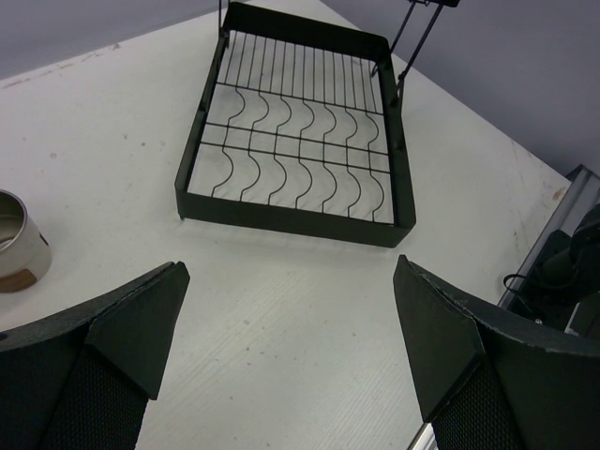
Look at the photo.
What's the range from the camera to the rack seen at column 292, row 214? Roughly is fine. 41 cm
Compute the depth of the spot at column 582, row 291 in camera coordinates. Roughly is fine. 45 cm
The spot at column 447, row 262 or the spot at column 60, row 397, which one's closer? The spot at column 60, row 397
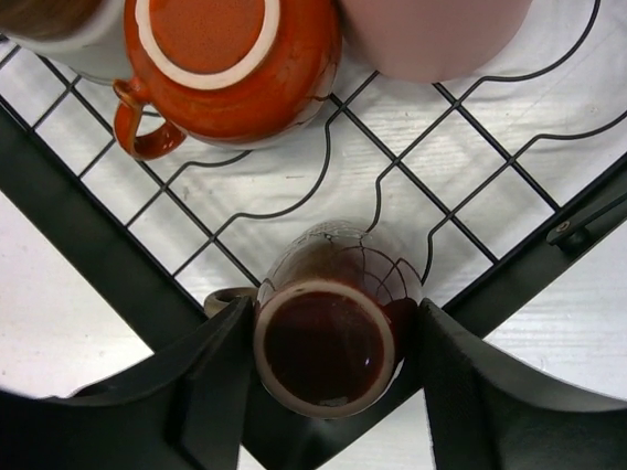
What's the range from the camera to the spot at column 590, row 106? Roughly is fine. 19 cm
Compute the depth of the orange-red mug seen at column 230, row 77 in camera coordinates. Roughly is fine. 15 cm
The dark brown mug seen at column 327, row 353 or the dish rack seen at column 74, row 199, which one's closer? The dark brown mug
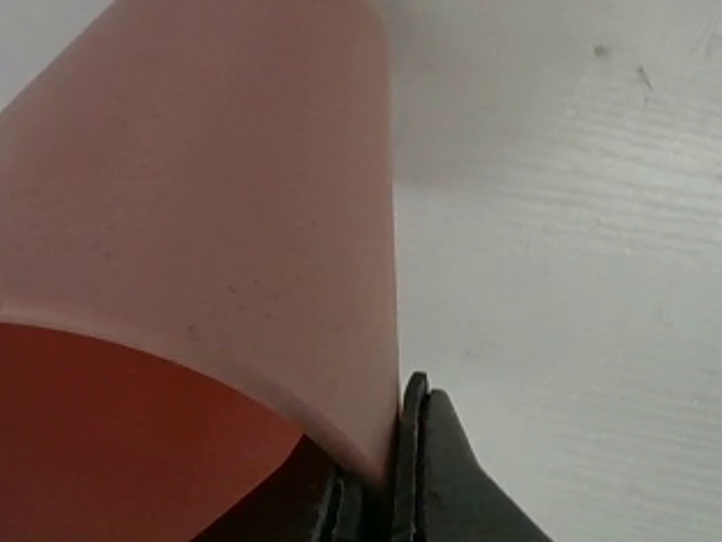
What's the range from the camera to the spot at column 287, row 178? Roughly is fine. 13 cm
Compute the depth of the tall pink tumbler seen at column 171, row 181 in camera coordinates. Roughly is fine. 11 cm
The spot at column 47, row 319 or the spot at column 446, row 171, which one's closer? The spot at column 47, row 319
